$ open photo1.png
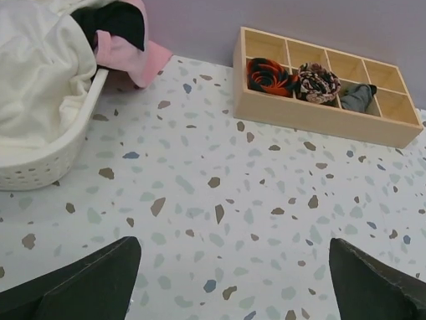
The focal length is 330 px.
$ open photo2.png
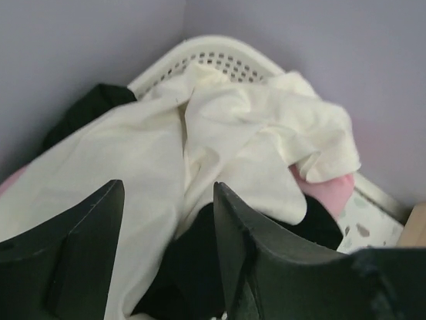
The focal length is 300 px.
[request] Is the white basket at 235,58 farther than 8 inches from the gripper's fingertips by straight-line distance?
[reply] Yes
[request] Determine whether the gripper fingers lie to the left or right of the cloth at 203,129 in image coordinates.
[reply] Left
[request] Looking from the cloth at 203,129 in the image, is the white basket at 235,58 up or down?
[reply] Up
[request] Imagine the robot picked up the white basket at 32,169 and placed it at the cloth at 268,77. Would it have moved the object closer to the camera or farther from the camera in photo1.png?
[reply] Farther
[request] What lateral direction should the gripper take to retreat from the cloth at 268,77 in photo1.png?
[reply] Left
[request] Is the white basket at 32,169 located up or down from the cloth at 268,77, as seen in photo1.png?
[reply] Down
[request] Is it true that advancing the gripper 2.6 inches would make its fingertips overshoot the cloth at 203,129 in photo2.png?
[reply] No
